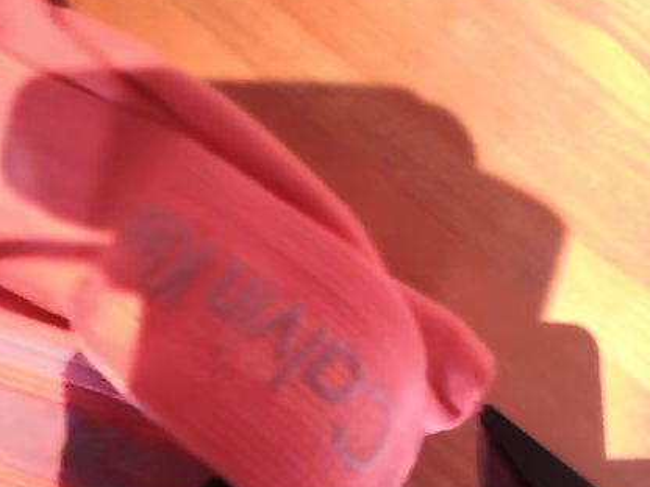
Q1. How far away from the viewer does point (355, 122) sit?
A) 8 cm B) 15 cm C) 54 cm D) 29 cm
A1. B

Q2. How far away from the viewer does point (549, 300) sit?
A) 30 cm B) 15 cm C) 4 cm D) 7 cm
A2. B

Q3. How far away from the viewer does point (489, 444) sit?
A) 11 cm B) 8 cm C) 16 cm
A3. A

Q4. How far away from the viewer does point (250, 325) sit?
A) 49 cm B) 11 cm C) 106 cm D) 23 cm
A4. B

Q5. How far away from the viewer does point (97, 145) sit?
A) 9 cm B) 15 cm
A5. B

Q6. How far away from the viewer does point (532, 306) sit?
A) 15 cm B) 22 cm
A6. A

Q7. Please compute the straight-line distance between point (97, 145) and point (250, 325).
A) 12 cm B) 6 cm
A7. B

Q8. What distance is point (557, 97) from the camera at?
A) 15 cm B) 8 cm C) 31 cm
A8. A

